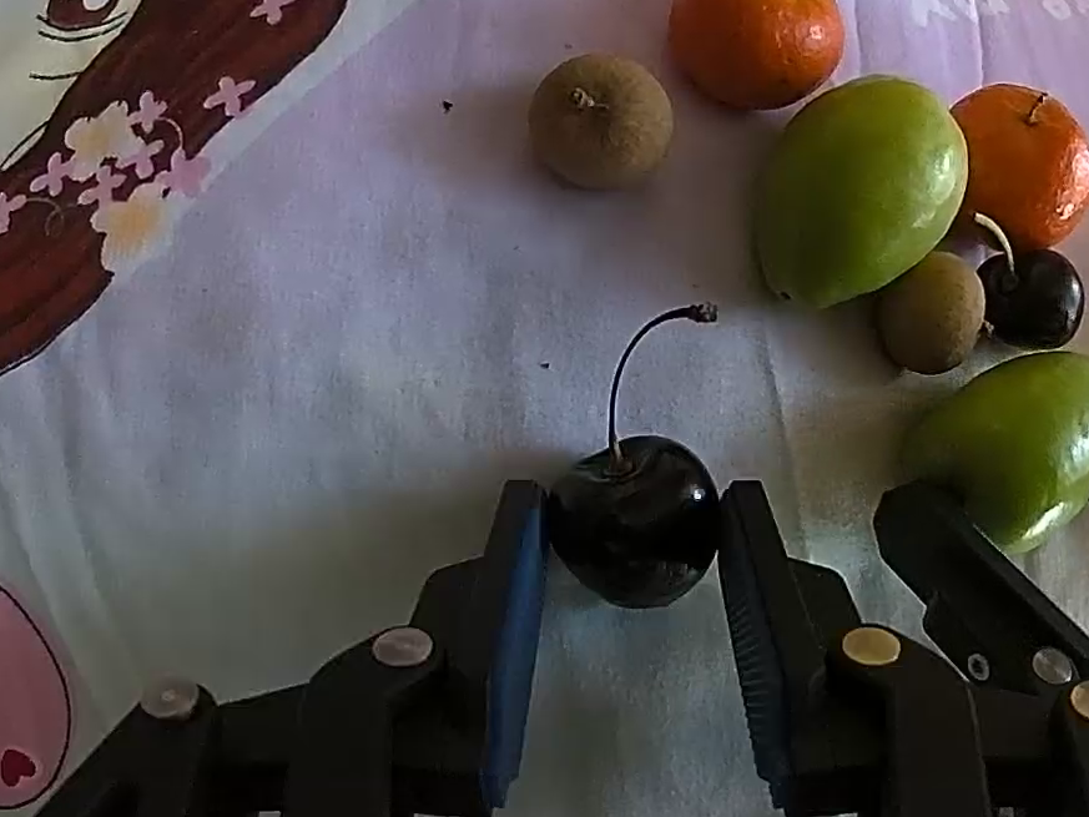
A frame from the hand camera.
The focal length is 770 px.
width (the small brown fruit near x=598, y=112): 0.03 m
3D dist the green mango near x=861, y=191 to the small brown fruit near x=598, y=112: 0.05 m
